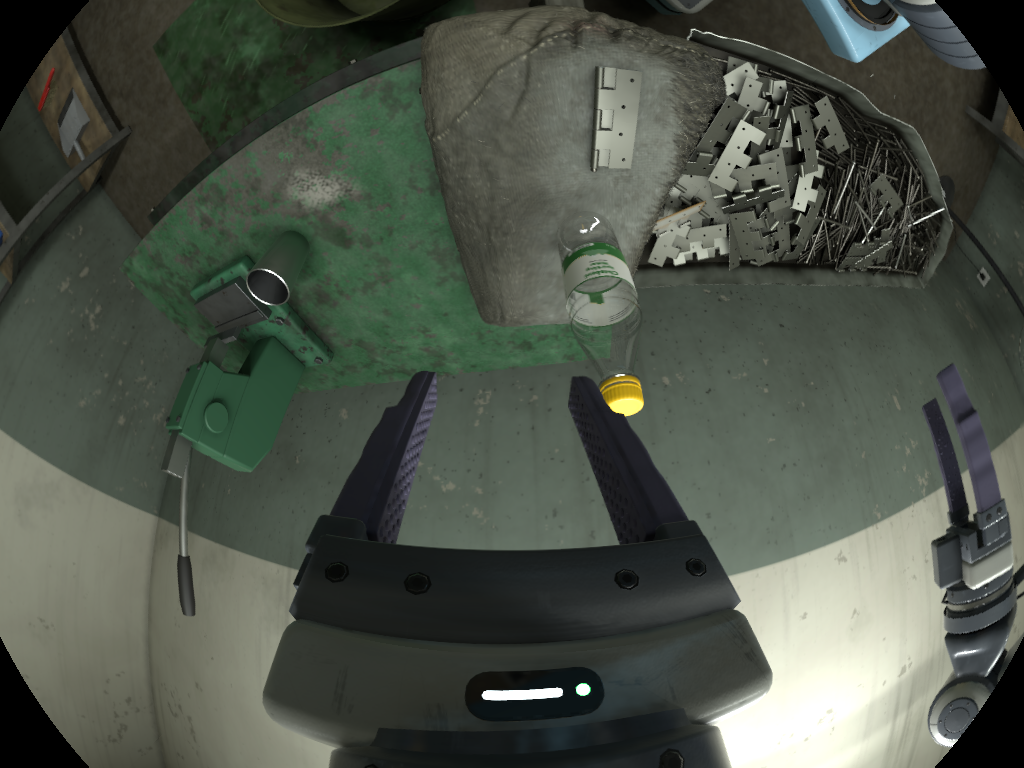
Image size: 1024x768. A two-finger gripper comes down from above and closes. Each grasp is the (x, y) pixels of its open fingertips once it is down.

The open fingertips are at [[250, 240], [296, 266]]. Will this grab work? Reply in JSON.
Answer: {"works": false, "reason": "finger_hits_object"}

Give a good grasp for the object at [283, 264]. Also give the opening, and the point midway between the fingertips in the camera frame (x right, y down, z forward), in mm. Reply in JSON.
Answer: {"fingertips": [[259, 248], [304, 275]], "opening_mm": 81, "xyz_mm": [-321, -170, 384]}

